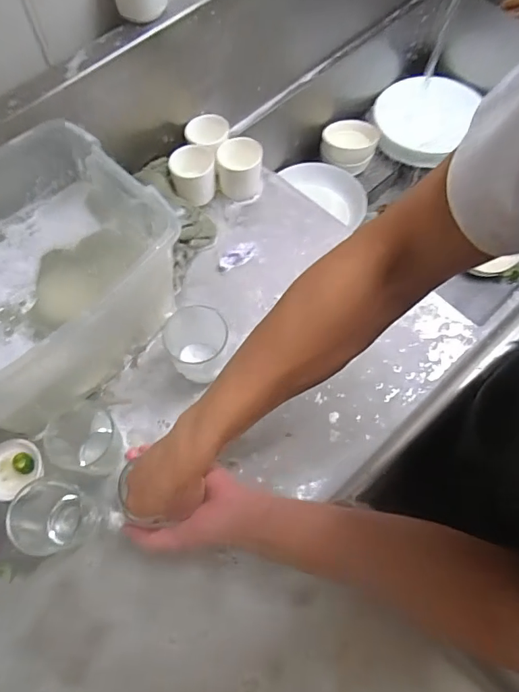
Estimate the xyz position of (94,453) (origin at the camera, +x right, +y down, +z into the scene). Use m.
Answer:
(-0.212, 0.137, 0.548)

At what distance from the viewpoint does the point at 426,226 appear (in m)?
0.329

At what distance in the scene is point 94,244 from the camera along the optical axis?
1.857ft

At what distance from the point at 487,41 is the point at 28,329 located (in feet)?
3.768

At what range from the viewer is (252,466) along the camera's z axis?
1.852 ft

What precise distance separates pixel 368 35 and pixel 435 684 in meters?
1.064

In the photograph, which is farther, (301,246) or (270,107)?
(270,107)

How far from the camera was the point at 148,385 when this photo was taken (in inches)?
24.06

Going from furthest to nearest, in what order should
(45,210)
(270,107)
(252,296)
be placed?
(270,107) → (252,296) → (45,210)

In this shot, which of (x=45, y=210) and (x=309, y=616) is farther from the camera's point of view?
(x=45, y=210)

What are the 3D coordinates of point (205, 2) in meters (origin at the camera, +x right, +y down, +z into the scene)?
(-0.078, -0.448, 0.619)

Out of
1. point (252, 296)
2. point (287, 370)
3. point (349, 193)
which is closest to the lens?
point (287, 370)

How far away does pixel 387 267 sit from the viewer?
0.338m

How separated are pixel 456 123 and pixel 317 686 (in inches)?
44.35

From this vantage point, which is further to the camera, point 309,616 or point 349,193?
point 349,193

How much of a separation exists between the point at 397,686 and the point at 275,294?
0.494 meters

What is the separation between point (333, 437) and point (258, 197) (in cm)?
40.2

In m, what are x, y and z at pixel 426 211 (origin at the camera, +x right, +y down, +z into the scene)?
(0.109, -0.089, 0.326)

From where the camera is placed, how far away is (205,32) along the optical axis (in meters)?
0.658

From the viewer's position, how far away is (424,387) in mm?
609

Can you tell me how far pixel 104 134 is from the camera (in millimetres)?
714

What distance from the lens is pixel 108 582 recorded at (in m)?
0.502

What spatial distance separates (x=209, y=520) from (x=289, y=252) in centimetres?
43.2
